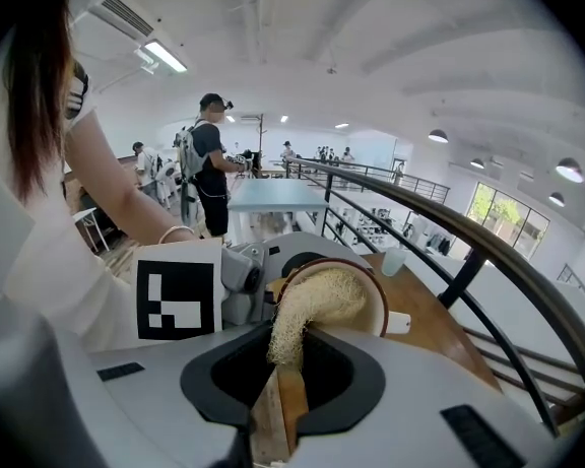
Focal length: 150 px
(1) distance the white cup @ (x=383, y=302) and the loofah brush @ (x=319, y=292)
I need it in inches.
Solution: 2.1 inches
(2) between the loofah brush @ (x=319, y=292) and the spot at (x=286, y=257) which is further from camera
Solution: the spot at (x=286, y=257)
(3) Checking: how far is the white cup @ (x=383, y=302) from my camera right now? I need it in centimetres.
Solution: 10.3 centimetres
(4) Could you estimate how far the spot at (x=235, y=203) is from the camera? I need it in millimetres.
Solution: 1122 millimetres
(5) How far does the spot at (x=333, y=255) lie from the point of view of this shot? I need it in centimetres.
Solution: 13.4 centimetres
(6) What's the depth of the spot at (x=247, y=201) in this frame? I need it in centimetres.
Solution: 116.8 centimetres
